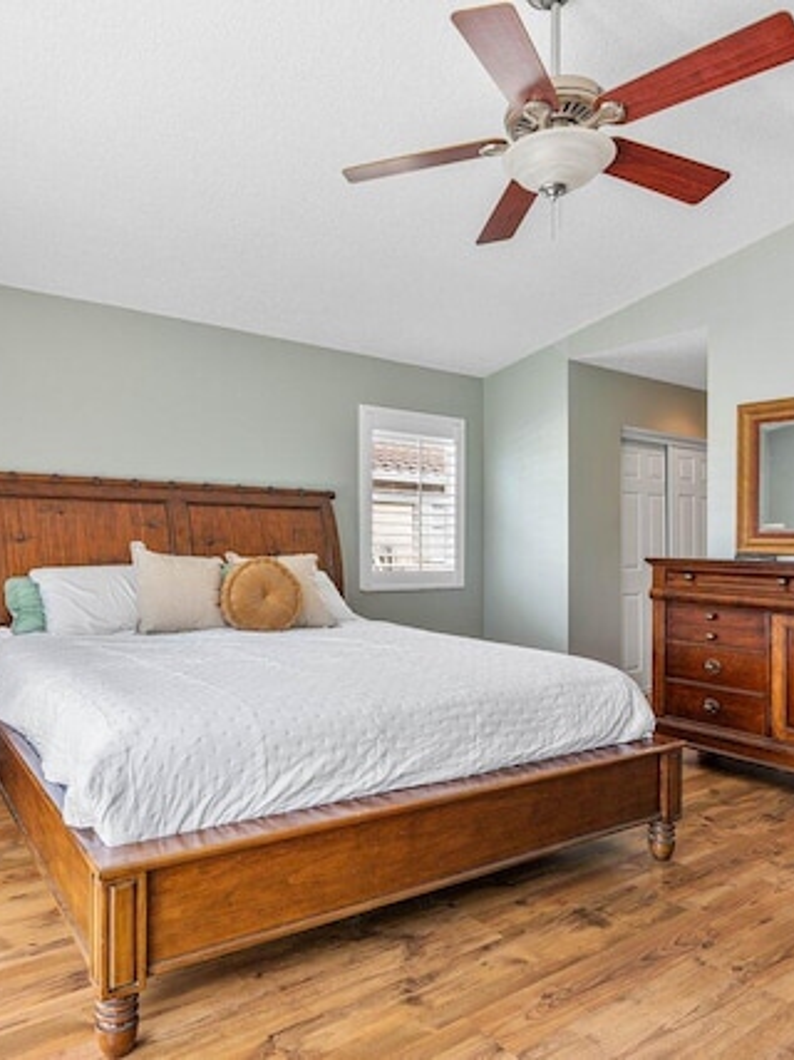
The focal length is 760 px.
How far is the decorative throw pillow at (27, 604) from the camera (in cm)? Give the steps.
Edges: (19, 575), (29, 633)
Physical span ~ 28.1 cm
Span in the image = sqrt((29 - 19)**2 + (633 - 575)**2) = 59 px
Distance = focal length * physical span / span in the image = 760 * 28.1 / 59 = 362.0 cm
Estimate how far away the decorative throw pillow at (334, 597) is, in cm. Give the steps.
Edges: (315, 571), (352, 622)
Physical span ~ 34.3 cm
Span in the image = sqrt((352 - 315)**2 + (622 - 571)**2) = 63 px
Distance = focal length * physical span / span in the image = 760 * 34.3 / 63 = 413.8 cm
